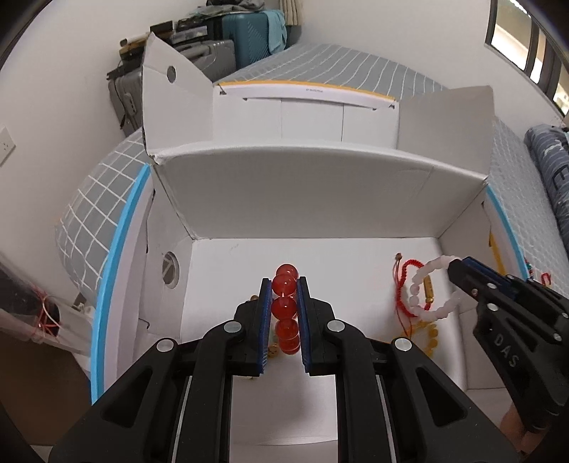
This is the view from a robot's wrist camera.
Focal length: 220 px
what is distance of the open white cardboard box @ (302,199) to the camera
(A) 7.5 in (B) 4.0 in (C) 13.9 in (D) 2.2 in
A

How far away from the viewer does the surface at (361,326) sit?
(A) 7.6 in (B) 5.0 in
A

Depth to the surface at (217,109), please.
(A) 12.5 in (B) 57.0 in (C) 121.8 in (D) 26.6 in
A

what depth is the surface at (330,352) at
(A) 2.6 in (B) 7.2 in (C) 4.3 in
A

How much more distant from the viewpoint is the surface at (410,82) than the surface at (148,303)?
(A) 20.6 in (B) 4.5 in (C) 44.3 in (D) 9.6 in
A

